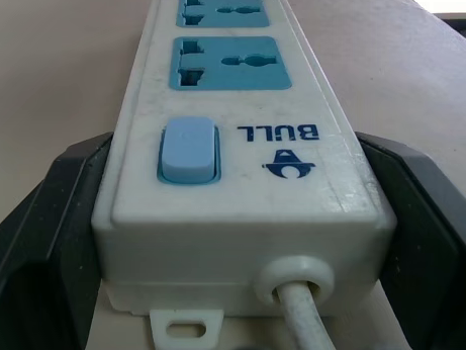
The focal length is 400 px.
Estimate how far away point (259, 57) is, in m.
0.122
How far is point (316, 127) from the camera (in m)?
0.090
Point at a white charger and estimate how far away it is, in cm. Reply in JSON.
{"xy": [242, 198], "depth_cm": 7.3}
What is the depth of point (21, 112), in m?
0.148
